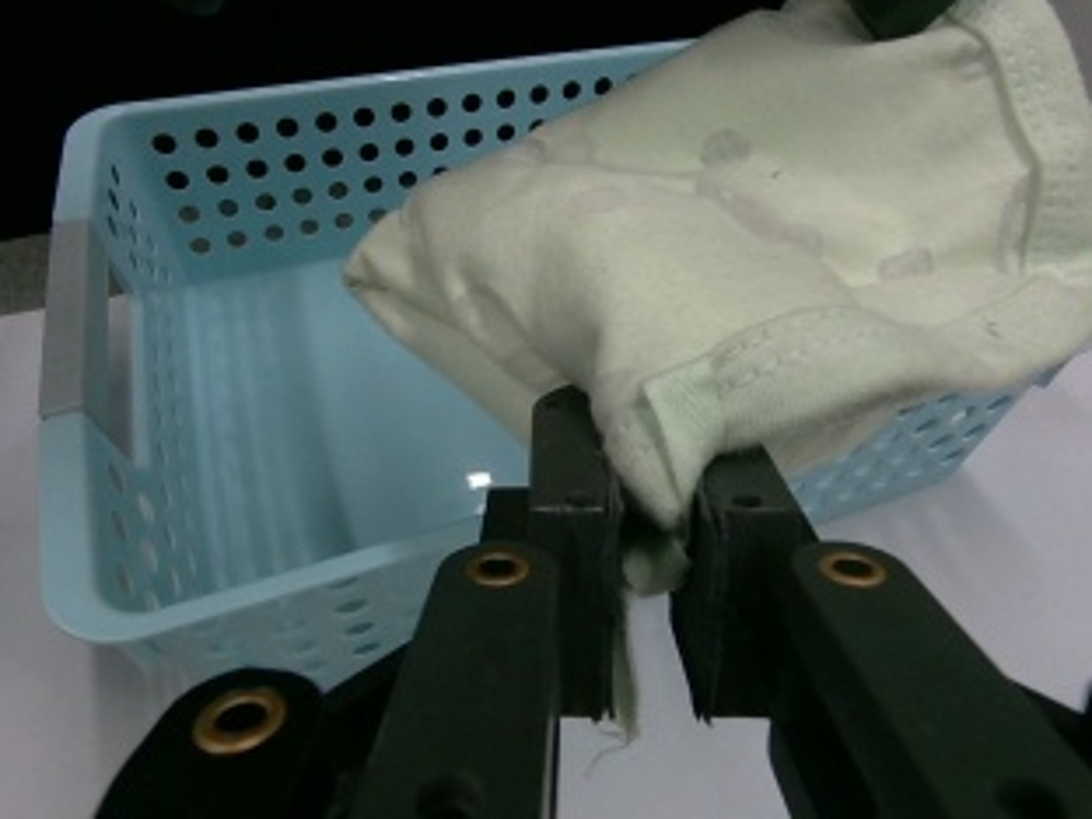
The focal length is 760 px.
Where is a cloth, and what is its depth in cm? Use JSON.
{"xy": [775, 250], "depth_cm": 10.2}
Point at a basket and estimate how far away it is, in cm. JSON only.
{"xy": [271, 460], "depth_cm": 27.7}
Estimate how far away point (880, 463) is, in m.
0.25
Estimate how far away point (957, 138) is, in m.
0.11
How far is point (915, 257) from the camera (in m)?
0.11
